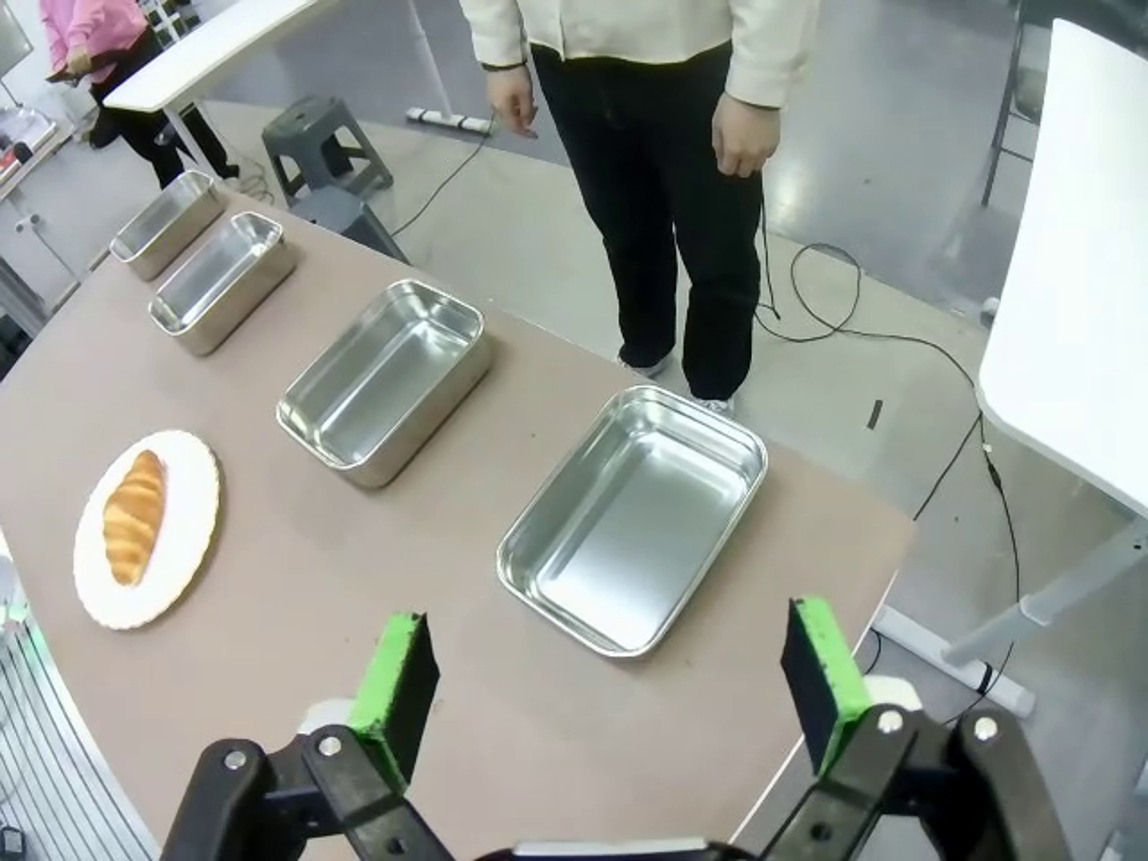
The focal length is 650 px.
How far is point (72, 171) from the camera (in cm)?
311.9
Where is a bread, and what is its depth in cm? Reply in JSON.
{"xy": [133, 512], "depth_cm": 53.5}
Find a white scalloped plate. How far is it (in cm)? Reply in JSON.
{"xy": [121, 608], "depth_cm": 51.3}
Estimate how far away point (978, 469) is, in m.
1.349
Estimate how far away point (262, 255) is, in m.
0.668
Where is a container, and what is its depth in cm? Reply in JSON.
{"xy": [619, 537], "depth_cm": 48.4}
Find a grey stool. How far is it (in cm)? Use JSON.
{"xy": [300, 135], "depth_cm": 204.3}
